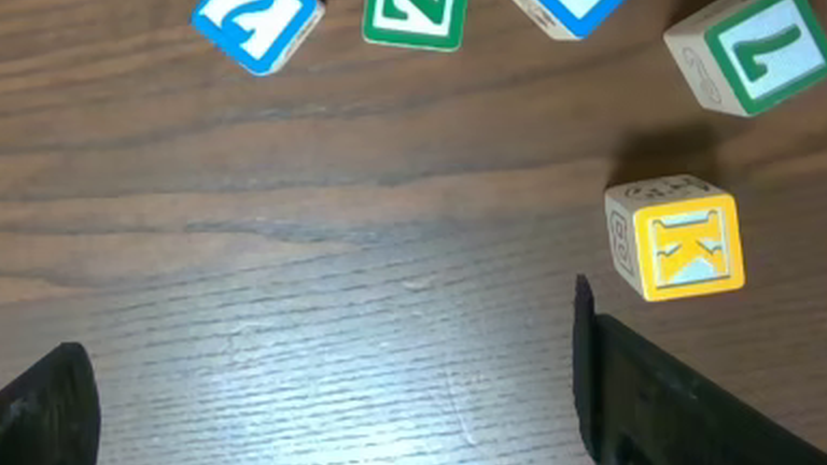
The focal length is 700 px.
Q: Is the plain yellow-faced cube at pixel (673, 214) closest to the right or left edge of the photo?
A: right
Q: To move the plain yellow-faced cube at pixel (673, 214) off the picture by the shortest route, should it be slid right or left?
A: right
